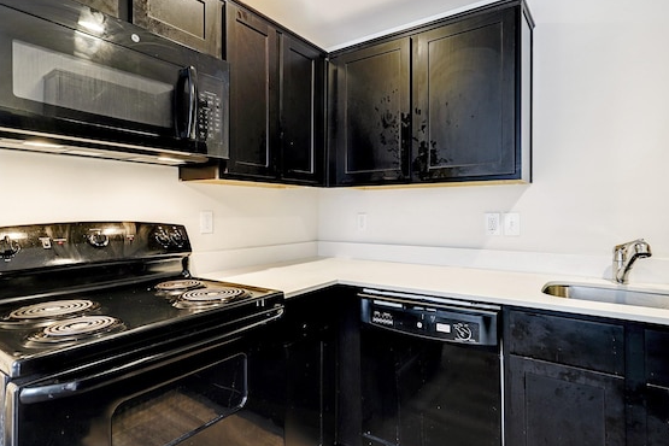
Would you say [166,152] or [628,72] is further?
[628,72]

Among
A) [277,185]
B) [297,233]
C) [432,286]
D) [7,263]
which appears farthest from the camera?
[297,233]

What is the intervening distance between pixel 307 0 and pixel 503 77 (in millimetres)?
1158

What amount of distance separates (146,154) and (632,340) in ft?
6.17

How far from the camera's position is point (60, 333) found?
988 mm

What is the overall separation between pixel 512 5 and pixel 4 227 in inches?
87.1

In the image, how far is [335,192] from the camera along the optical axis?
2.76 metres

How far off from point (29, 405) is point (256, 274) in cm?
118

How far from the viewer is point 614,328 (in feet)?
4.14

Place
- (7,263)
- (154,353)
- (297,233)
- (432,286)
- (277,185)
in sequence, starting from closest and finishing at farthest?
(154,353) < (7,263) < (432,286) < (277,185) < (297,233)

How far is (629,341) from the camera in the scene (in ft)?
4.07

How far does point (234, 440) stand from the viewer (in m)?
1.35

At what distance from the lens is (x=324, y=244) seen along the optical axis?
278cm

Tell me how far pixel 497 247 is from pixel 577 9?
1258mm

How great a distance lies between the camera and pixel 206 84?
155 cm

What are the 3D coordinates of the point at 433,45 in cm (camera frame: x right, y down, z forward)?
(50, -91, 192)

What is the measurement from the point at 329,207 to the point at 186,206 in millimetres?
1099

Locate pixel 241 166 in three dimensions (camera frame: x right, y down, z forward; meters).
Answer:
(-0.43, -0.26, 1.79)

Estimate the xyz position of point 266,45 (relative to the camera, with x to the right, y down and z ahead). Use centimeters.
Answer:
(-34, -90, 191)

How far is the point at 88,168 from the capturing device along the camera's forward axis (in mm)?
1585

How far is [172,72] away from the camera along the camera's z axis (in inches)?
55.8

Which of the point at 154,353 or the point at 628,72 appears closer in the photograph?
the point at 154,353

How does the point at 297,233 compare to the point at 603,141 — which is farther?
the point at 297,233
